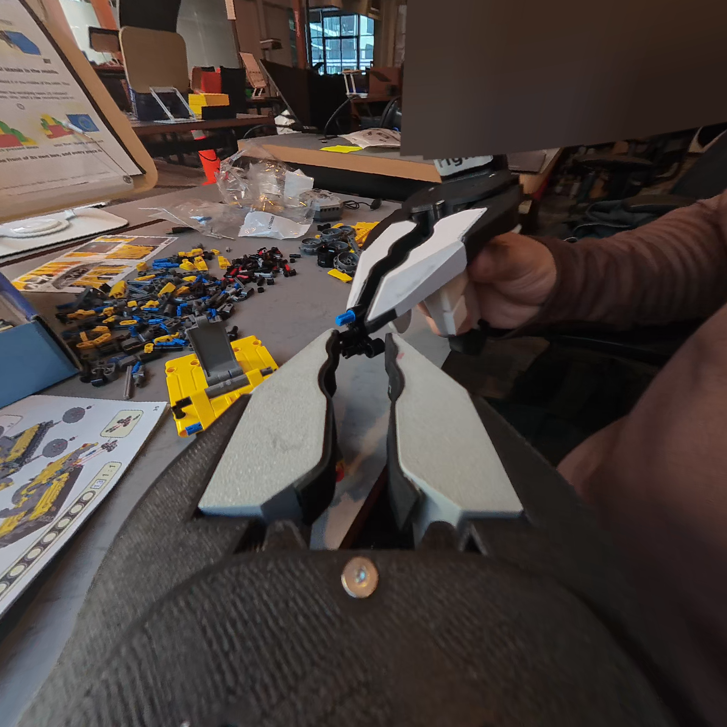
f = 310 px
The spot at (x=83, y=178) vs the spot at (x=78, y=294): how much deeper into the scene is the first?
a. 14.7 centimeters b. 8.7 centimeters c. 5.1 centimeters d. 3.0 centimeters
b
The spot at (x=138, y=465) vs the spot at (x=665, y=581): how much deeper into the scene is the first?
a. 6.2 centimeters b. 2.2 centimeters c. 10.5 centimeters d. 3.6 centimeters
a
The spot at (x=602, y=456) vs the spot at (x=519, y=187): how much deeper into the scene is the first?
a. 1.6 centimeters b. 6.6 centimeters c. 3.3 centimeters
c
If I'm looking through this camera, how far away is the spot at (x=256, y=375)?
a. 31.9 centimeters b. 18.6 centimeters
b
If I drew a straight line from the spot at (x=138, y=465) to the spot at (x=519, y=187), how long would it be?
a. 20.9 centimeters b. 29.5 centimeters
b
